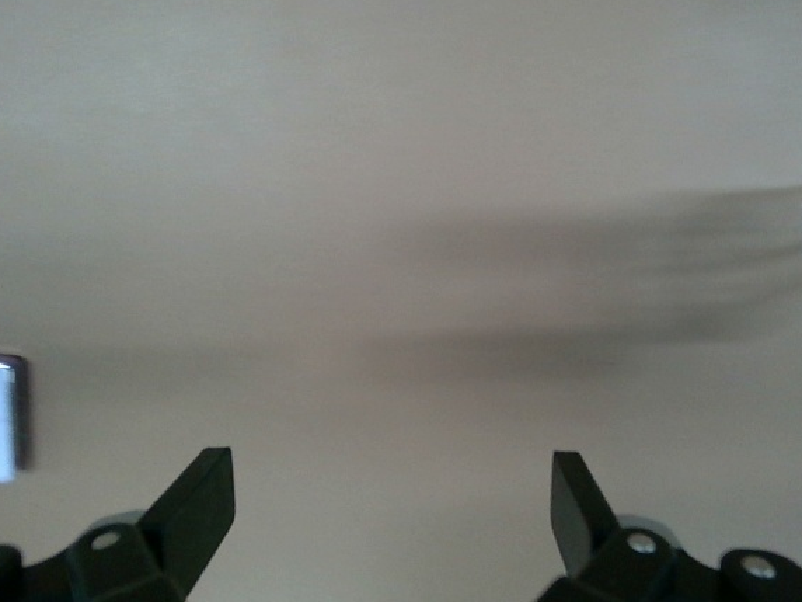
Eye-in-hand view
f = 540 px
The phone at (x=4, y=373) — left of the gripper or not?
(1) Yes
(2) No
(1)
What's the forward offset of the phone from the fingertips along the tool axis?
(1) 19.3cm
(2) 9.1cm
(1)
